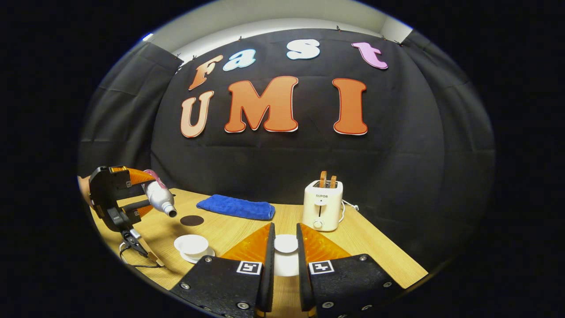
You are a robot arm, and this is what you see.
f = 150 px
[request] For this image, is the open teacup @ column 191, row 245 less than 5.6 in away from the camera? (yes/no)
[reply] no
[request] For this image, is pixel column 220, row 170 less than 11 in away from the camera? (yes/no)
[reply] no
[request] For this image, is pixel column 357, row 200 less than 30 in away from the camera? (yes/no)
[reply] yes
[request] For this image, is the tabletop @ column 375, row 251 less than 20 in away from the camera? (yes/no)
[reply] yes
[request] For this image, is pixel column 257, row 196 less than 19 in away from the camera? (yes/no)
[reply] no
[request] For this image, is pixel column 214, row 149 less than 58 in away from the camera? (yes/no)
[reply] yes
